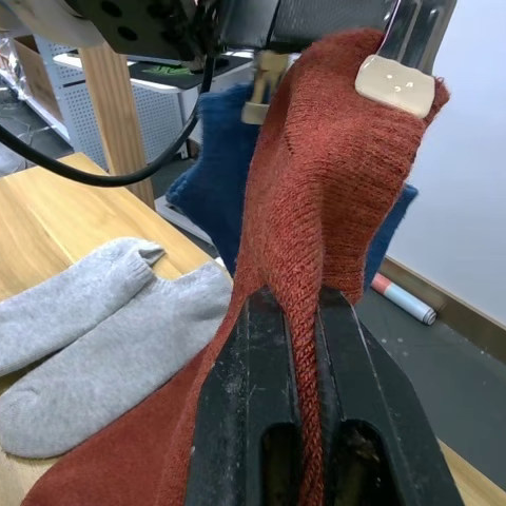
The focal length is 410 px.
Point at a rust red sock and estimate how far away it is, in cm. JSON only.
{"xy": [334, 155], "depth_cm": 9.6}
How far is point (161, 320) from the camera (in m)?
0.338
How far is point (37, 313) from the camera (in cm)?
34.1
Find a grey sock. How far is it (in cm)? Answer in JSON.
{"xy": [6, 336], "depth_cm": 31.8}
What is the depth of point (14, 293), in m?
0.376
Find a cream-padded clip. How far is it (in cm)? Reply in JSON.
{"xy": [386, 81], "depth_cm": 10.8}
